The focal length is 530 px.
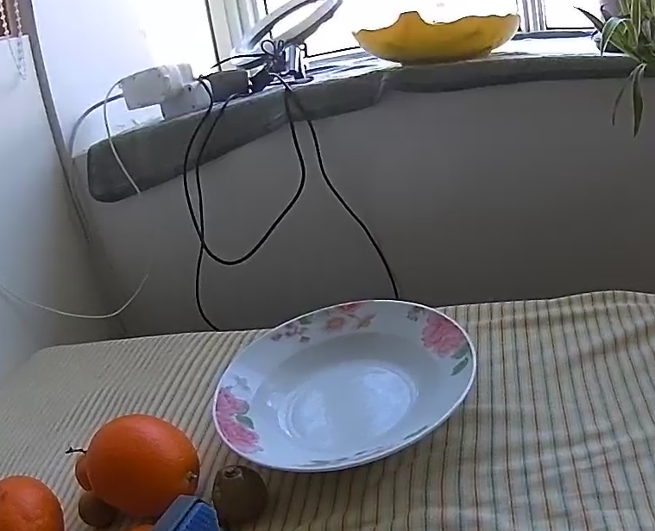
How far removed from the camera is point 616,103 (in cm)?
49.7

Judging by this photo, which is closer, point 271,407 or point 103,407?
point 271,407

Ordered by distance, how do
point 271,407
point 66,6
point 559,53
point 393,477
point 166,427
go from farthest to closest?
point 66,6 > point 559,53 > point 271,407 > point 166,427 > point 393,477

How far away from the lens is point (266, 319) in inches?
28.03

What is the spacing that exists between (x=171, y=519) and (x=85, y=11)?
33.51 inches

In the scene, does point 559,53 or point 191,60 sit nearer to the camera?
point 559,53

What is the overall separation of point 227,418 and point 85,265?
49.7 centimetres

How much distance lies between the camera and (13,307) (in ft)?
1.916

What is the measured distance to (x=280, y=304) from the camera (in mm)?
699

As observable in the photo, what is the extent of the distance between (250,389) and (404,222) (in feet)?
1.041

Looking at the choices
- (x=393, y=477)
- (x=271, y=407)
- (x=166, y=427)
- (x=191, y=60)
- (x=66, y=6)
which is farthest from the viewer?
(x=191, y=60)

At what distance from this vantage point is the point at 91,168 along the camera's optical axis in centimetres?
67.7

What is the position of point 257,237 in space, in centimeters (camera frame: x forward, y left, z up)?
(66.4, 8.8, 3.6)

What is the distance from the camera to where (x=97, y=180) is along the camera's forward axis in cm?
67.8

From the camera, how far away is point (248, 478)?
0.938 ft

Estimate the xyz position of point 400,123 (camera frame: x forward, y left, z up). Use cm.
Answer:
(56.8, -7.5, 15.7)

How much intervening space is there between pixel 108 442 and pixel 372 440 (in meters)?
0.166

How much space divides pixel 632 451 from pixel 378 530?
15.3 centimetres

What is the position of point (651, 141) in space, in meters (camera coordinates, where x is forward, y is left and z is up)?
(0.502, -0.349, 0.153)

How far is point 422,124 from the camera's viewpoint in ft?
1.848

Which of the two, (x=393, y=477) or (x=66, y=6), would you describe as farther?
(x=66, y=6)

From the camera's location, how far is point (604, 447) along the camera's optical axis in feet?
0.850

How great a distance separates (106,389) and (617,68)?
60.6 centimetres
